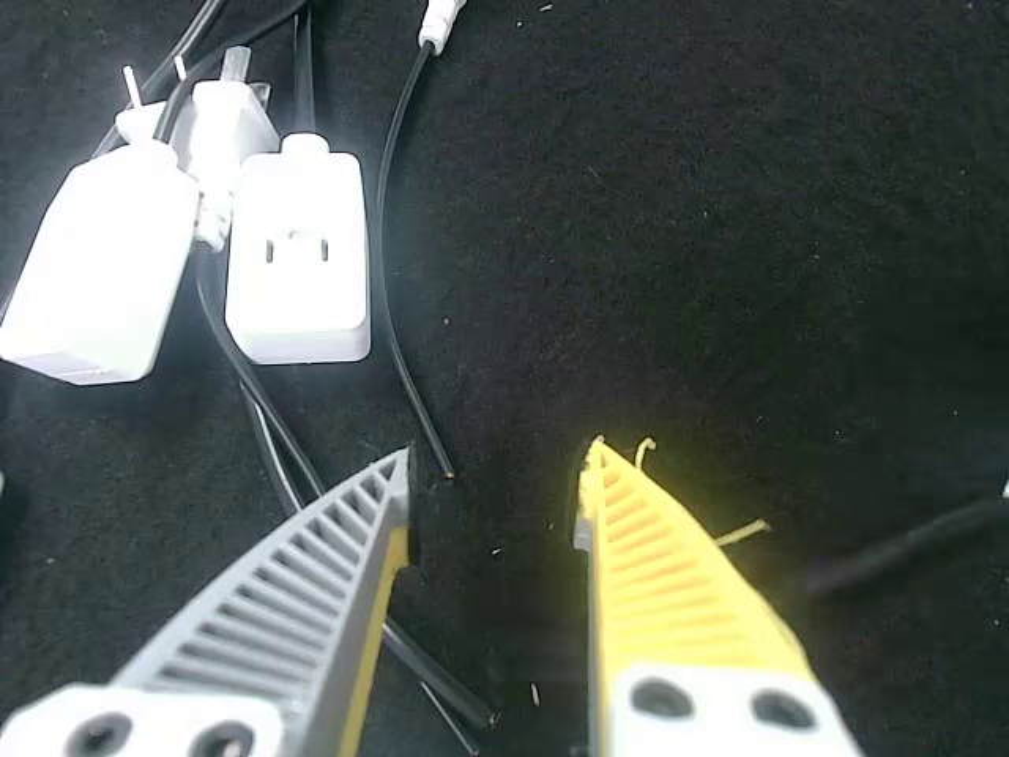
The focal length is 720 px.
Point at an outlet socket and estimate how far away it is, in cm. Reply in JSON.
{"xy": [298, 254], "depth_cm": 16.3}
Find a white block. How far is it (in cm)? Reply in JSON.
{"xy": [103, 268], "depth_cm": 15.3}
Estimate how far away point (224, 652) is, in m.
0.081
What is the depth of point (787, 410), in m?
0.183
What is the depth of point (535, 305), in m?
0.191
